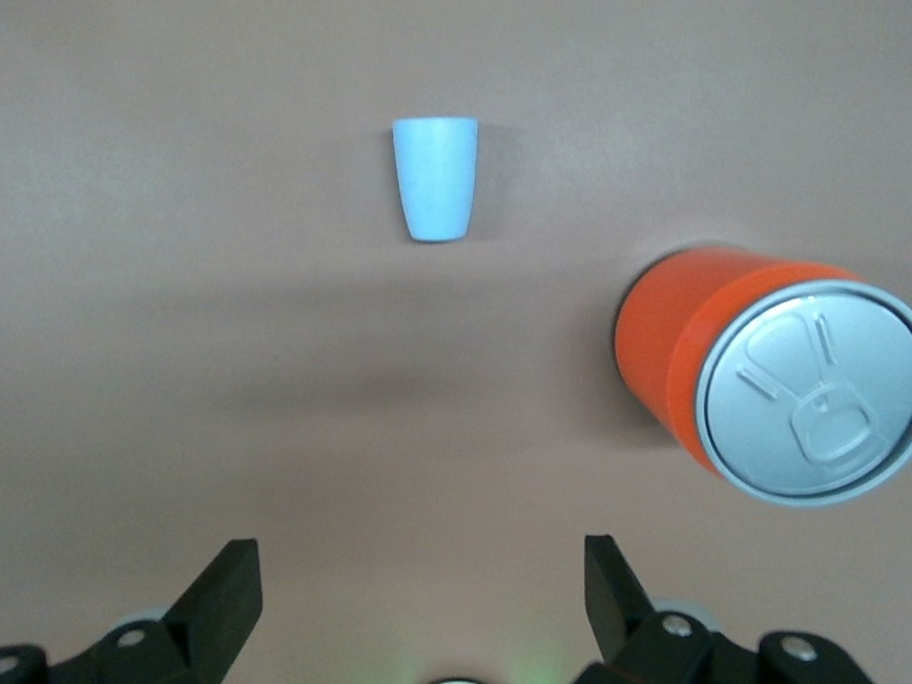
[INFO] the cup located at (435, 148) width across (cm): 6.8
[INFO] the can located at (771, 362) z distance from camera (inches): 14.9
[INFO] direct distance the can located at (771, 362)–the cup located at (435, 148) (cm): 31.3
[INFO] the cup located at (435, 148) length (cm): 10.9
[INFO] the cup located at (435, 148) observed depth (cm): 47.4
